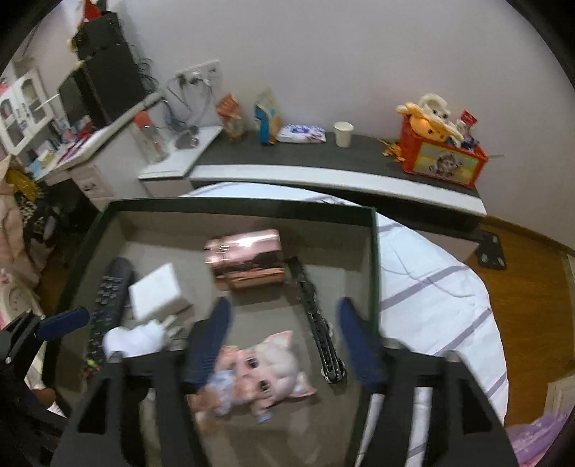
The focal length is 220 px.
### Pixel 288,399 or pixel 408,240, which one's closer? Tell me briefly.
Looks like pixel 288,399.

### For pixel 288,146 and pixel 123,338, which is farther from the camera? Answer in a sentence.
Pixel 288,146 is the more distant one.

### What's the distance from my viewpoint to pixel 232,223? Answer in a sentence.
It's 18.6 centimeters away.

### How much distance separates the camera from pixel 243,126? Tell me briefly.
Close to 92.7 centimeters.

